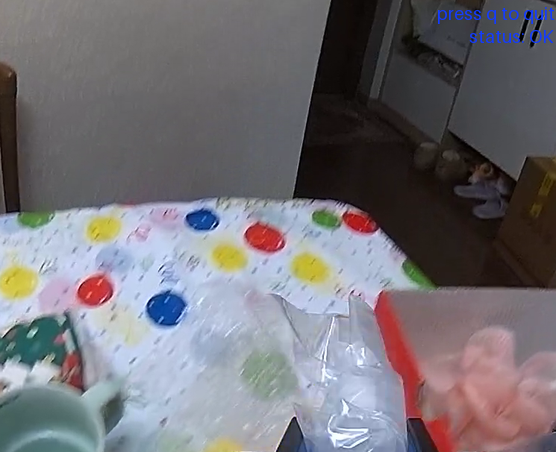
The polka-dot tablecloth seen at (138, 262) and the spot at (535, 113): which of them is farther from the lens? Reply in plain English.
The spot at (535, 113), by depth.
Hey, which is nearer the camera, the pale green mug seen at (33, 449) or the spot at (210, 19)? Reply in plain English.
The pale green mug seen at (33, 449), I think.
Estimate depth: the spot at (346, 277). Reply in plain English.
About 569 millimeters.
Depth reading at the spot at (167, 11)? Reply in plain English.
About 1158 millimeters.
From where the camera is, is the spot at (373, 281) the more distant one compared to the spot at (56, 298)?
Yep
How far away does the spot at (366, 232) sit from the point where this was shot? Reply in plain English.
Roughly 647 millimeters.
